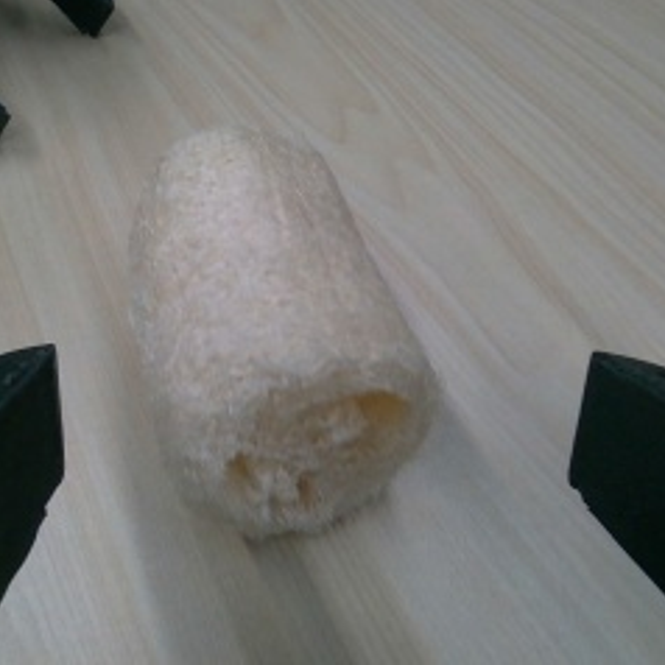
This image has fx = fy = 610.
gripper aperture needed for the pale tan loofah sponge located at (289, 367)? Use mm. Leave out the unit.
56
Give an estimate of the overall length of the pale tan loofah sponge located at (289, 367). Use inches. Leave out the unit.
3.9
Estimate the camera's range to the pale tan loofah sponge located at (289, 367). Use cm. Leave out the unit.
11.5
